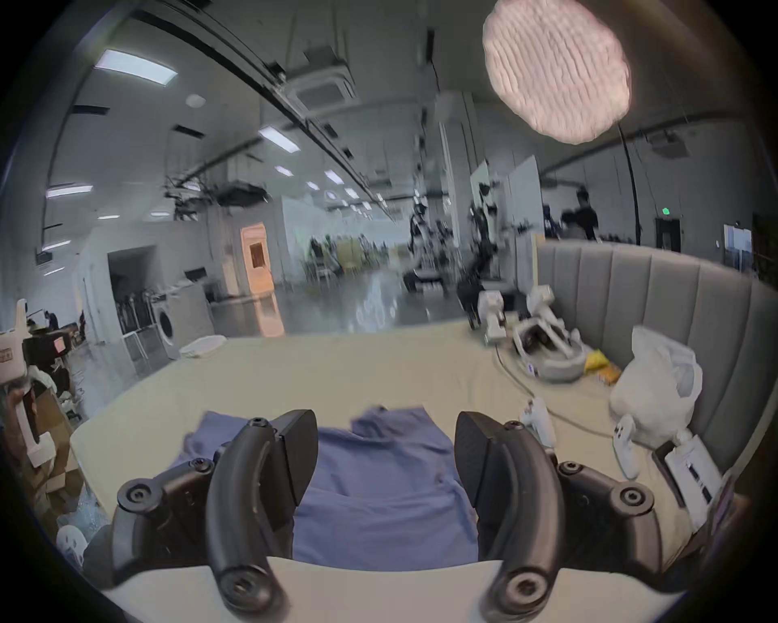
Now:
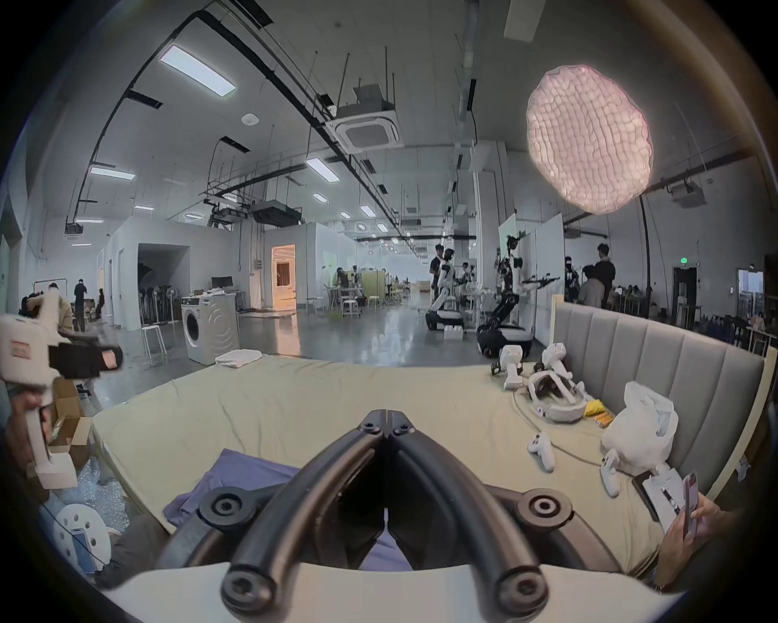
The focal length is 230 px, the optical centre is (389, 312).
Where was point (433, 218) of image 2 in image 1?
[403, 178]
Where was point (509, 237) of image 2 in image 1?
[481, 185]
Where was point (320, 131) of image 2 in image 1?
[271, 100]
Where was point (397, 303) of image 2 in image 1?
[376, 269]
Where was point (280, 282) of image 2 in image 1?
[255, 265]
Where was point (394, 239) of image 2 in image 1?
[366, 203]
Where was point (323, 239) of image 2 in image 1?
[293, 213]
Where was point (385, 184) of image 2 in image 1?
[350, 148]
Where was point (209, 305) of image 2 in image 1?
[178, 298]
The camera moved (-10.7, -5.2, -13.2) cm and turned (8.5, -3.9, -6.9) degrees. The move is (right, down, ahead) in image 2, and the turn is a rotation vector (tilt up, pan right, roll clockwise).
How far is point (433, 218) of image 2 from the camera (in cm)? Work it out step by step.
Same point in image 1: (403, 178)
Lens distortion: too large to triangulate
Depth by eye ≈ 747.6 cm
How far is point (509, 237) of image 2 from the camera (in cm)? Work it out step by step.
Same point in image 1: (481, 185)
Lens distortion: too large to triangulate
Depth by eye ≈ 256.7 cm
